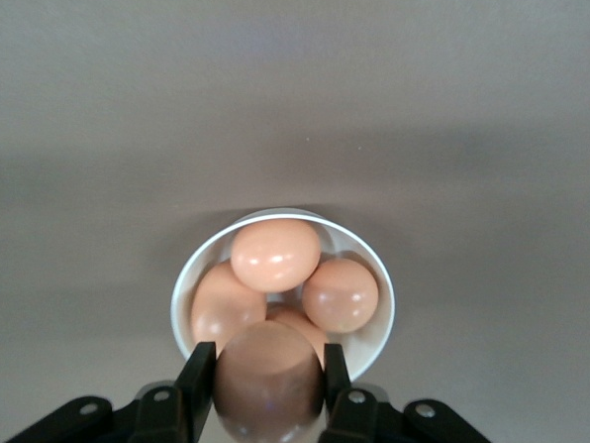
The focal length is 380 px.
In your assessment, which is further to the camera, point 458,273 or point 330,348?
point 458,273

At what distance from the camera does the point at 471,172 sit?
231mm

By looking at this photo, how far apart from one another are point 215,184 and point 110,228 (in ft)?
0.23

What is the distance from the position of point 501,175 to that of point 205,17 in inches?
7.56

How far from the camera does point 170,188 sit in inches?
8.79

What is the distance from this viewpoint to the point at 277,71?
205 millimetres

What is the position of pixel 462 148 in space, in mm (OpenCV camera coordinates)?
(99, -43, 226)

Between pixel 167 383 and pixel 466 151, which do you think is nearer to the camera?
pixel 167 383

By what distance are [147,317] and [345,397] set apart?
179 millimetres

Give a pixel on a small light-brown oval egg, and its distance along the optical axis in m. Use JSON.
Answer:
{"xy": [267, 386], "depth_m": 0.125}

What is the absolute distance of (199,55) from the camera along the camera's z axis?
200mm

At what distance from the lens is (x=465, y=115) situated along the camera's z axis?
0.22 meters

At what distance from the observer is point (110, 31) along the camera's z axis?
0.19m

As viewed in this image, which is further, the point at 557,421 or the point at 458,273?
the point at 557,421

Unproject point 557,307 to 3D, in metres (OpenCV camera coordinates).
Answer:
(0.188, 0.062, 0.271)

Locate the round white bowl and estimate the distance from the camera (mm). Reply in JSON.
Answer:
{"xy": [377, 332], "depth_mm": 218}

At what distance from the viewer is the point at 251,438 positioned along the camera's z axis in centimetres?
12.3

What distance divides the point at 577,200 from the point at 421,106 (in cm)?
12.4

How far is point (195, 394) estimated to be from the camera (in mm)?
125
